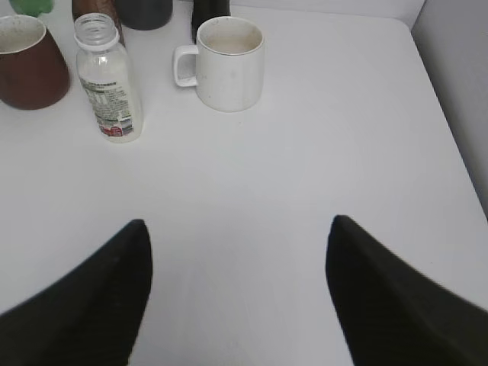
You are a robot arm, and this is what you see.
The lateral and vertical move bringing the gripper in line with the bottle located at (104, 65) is thirteen centimetres left and one centimetre up.
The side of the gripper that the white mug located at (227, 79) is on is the left.
